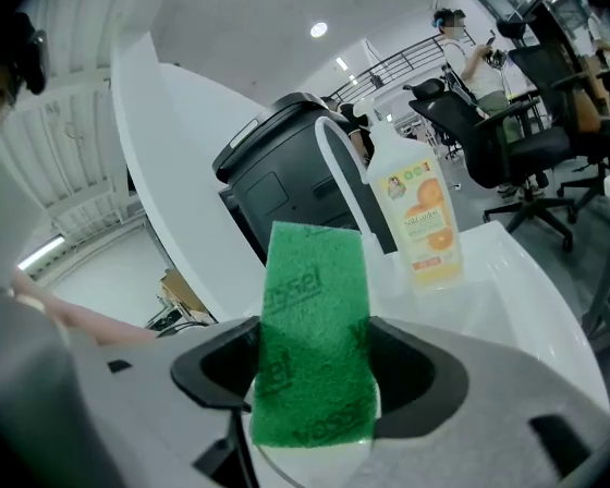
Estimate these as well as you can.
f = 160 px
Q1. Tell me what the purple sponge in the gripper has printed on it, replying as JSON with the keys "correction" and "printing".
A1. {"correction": "The sponge is green, not purple.", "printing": "dark repeated lettering"}

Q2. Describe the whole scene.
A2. A gripper holds a sponge up in front of a white sink, with a curved white faucet and a bottle with oranges on its label behind it. Beyond are a large dark bin, office chairs and a person standing in a bright, high-ceilinged workspace. A railing runs along an upper level in the background.

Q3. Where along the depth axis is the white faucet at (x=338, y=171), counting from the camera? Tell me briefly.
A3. Depth: 242 millimetres.

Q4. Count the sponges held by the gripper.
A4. The gripper is holding one sponge.

